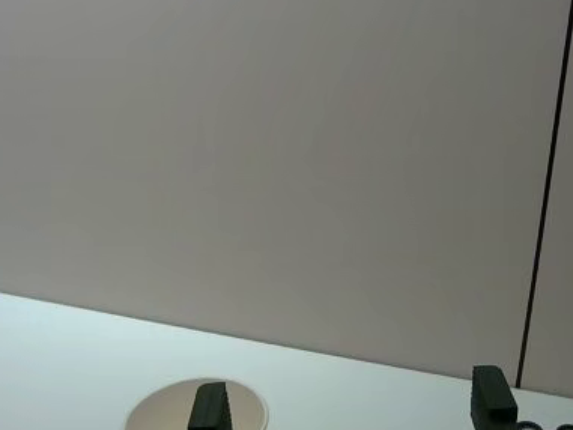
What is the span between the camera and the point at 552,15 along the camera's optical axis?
440mm

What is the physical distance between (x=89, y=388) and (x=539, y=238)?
442mm

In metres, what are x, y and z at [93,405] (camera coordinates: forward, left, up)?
(0.556, 0.175, -0.175)

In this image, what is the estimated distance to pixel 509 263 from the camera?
53.0 centimetres

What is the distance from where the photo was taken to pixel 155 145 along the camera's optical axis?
0.621 metres

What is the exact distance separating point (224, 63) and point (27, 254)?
0.361m

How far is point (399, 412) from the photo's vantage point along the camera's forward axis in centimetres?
52.6

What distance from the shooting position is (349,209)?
1.872 ft

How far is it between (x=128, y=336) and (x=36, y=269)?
0.167 metres

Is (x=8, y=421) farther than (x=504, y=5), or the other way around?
(x=8, y=421)

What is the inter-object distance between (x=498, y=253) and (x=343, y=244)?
149 mm

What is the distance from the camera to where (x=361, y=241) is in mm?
579

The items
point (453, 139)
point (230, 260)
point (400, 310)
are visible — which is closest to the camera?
point (453, 139)

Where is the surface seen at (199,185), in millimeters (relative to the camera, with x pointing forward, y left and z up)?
(623, 89, 30)

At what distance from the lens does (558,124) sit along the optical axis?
1.545 feet

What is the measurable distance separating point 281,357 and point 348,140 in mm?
234

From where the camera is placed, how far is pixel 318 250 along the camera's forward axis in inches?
23.64

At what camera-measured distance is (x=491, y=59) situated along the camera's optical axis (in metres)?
0.471

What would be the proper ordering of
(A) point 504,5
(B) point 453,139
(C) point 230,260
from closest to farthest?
(A) point 504,5 < (B) point 453,139 < (C) point 230,260

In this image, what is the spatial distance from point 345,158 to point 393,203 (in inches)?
2.44

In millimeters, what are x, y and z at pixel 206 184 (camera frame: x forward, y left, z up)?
(619, 81, 32)

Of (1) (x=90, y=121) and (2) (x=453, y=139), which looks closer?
(2) (x=453, y=139)

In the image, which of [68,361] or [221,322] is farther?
[221,322]
